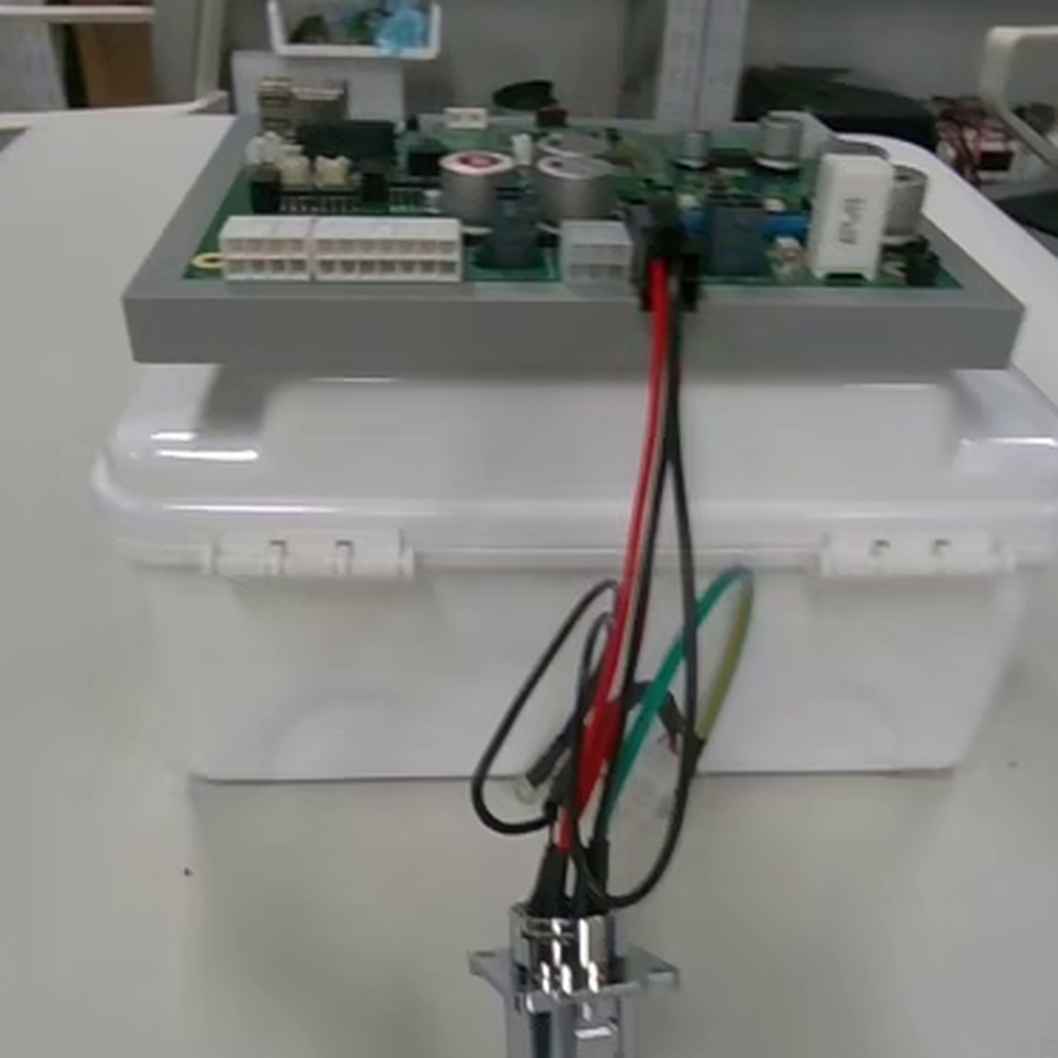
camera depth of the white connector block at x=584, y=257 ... 24.3 centimetres.
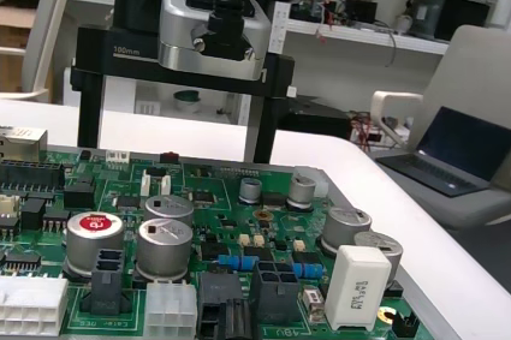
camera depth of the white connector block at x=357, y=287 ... 14.3 centimetres.
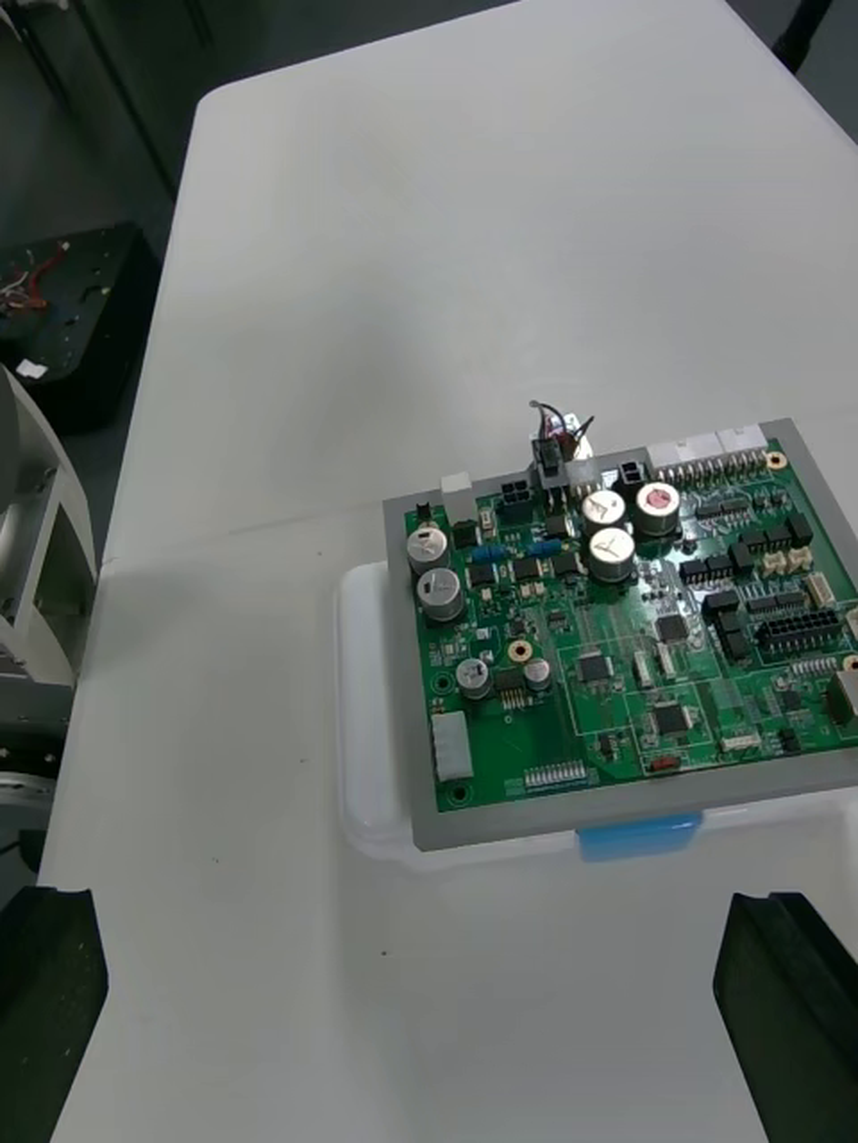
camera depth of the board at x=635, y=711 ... 26.2 centimetres.
